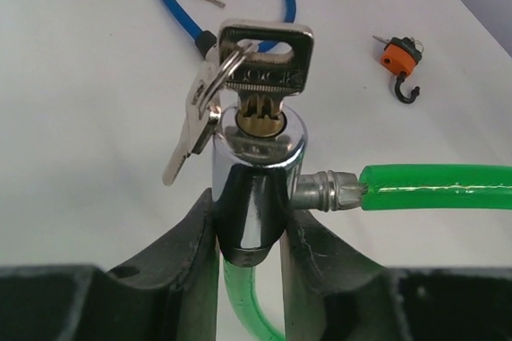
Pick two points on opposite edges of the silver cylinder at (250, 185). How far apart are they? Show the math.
True size ≈ 2.2 cm
Edge pixels: (212, 185), (294, 187)
Size in pixels = √((294 − 212)² + (187 − 185)²) = 82 px
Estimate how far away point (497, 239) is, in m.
0.404
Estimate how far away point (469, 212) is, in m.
0.409
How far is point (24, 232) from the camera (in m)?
0.238
